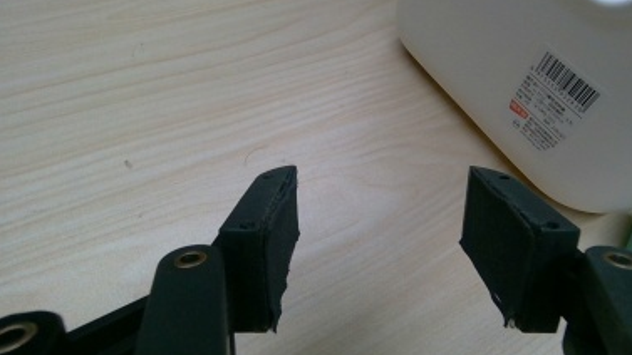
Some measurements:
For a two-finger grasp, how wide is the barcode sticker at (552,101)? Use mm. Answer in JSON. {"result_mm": 27}
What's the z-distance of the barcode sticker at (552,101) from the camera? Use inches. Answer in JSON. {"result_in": 5.4}
